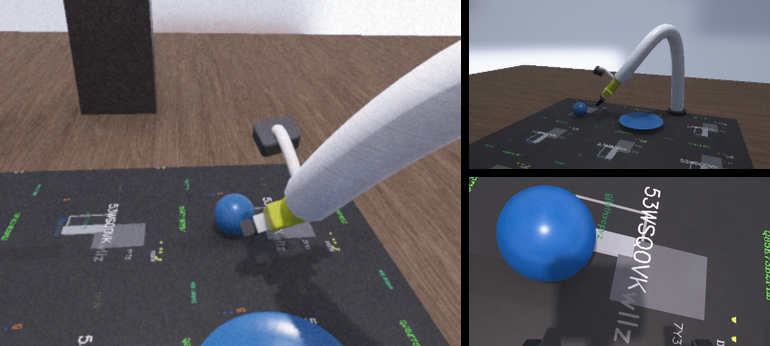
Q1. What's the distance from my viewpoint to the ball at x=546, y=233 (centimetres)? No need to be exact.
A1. The depth of the ball at x=546, y=233 is 15 centimetres.

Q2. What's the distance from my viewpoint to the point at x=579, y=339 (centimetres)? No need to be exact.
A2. The depth of the point at x=579, y=339 is 19 centimetres.

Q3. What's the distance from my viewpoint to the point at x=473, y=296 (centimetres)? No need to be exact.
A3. The depth of the point at x=473, y=296 is 19 centimetres.

